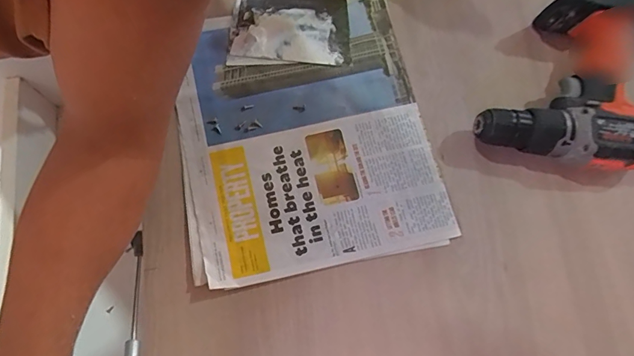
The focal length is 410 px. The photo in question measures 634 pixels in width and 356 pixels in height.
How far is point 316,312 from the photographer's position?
42.3cm

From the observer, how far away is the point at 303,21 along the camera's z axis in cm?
49.8

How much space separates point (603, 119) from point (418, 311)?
26.6 centimetres

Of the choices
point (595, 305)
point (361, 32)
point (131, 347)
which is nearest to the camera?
point (131, 347)

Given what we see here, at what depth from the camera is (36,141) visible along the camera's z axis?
1.853 ft

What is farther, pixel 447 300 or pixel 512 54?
pixel 512 54

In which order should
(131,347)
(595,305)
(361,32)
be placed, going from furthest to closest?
(361,32) → (595,305) → (131,347)

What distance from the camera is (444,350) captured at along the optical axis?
0.429 metres

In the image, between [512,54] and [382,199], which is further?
[512,54]

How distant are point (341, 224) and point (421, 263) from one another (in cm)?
9.4

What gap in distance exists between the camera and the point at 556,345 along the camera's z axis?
16.92 inches

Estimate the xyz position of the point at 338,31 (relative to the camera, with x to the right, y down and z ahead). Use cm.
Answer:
(2.5, -17.6, 49.8)

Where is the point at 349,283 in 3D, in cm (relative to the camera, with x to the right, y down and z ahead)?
(3.3, 10.9, 43.3)

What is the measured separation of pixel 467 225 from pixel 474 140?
94 mm

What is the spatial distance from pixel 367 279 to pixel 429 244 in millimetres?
76

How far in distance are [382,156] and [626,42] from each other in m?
0.312

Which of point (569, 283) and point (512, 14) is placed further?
point (512, 14)

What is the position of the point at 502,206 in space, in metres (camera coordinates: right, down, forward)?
(0.197, 0.031, 0.465)

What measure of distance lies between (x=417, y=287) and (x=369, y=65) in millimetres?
256

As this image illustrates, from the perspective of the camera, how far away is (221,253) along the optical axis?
42.2cm

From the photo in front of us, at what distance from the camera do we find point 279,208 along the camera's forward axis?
1.448 ft

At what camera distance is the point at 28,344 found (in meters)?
0.307

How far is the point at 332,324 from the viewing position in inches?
16.64
